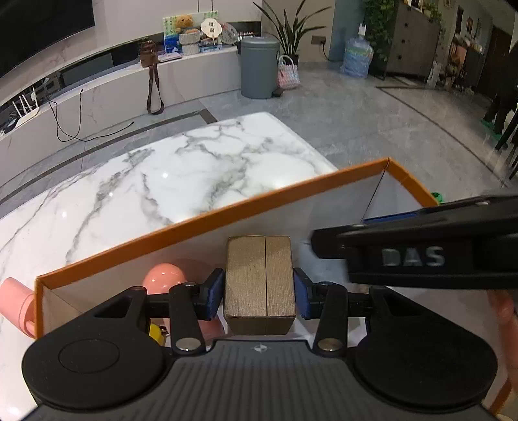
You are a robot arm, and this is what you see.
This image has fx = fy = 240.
Which would take less wrapping paper to cover completely, the grey bin located at (258,51) or the brown cardboard box located at (259,296)?
the brown cardboard box
Is it a mistake to think the grey bin located at (258,51) is smaller in real life than the brown cardboard box located at (259,296)?
yes
